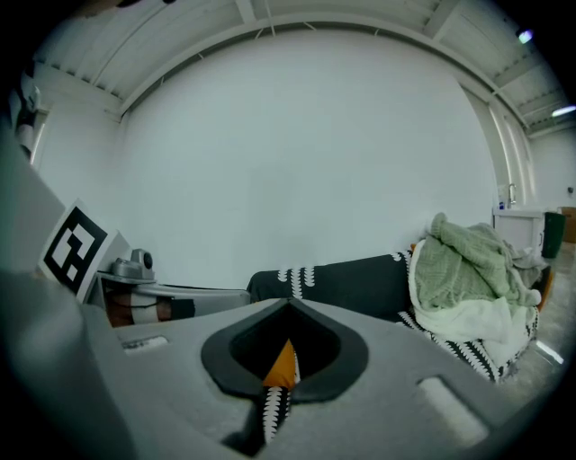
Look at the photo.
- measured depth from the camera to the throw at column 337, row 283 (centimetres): 57.9
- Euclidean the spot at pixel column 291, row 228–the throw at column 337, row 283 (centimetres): 33.1
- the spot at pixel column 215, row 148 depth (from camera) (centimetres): 63.4
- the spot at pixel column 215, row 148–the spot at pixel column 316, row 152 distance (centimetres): 53.9
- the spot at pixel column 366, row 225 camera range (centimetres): 60.8
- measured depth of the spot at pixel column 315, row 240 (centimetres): 64.3
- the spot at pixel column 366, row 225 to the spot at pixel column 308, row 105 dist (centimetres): 68.3
